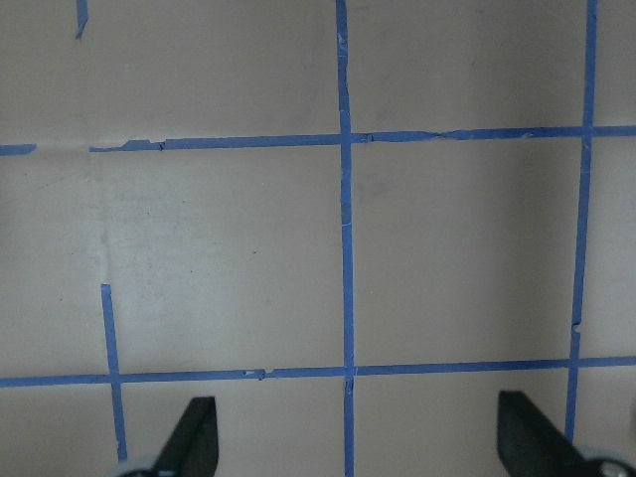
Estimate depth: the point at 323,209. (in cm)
That's 46.2 centimeters.

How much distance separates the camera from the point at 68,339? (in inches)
Somewhere near 18.8 inches.

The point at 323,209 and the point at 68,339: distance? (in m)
That's roughly 0.298 meters.

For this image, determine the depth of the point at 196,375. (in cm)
Around 48.6 centimeters.

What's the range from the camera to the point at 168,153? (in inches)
It's about 17.7 inches away.

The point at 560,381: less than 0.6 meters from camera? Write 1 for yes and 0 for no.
1

